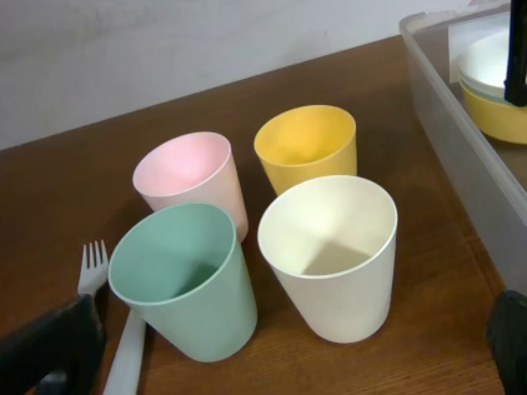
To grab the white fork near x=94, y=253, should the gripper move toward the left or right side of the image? left
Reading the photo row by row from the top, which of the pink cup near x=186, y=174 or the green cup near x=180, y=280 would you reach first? the pink cup
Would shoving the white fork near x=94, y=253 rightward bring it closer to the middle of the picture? yes
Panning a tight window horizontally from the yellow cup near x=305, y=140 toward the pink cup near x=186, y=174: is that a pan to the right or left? left
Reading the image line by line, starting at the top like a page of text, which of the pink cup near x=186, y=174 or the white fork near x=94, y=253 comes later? the white fork
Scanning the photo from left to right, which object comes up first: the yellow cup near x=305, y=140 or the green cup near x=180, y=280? the green cup
